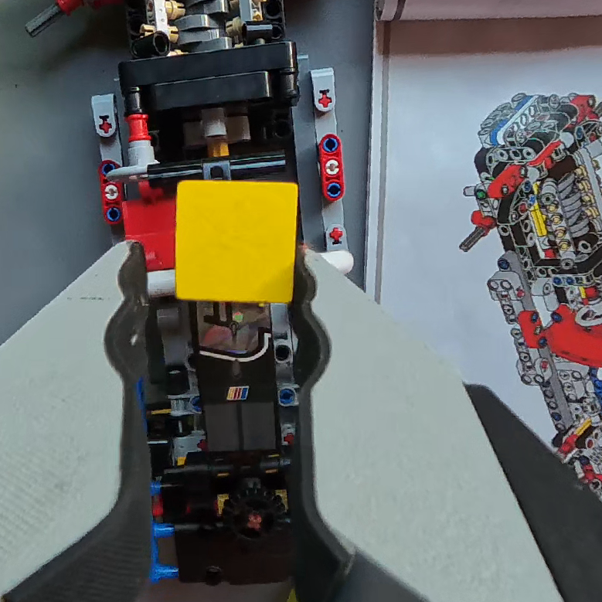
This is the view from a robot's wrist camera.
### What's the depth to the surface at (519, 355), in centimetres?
Maybe 26 cm.

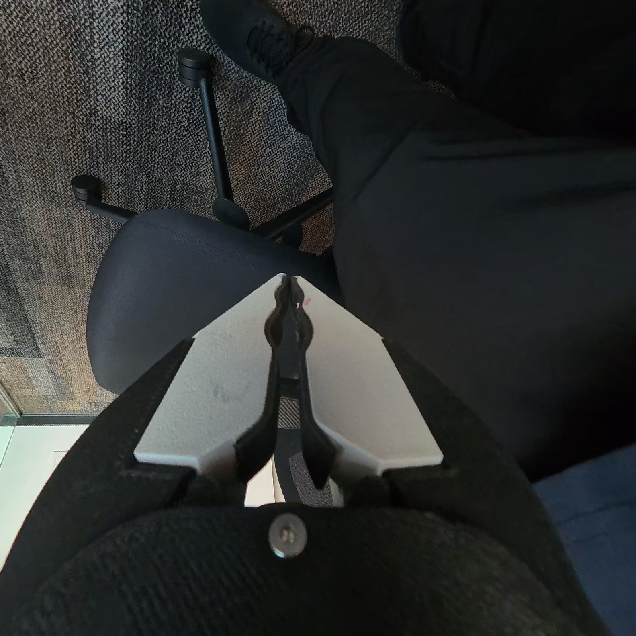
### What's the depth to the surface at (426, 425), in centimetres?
Maybe 7 cm.

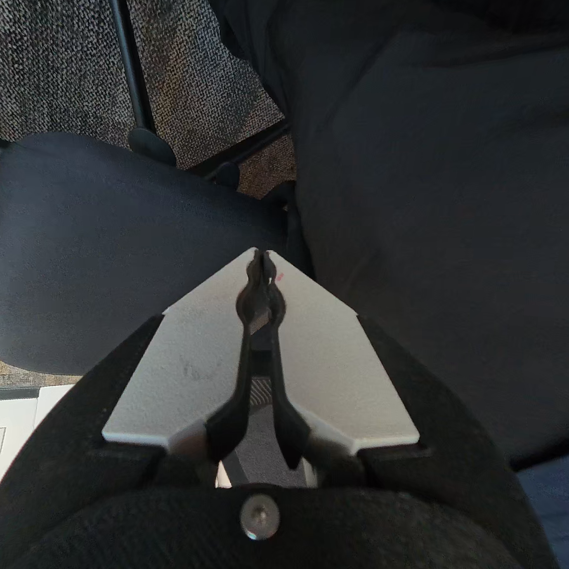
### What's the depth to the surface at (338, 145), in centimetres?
Maybe 23 cm.

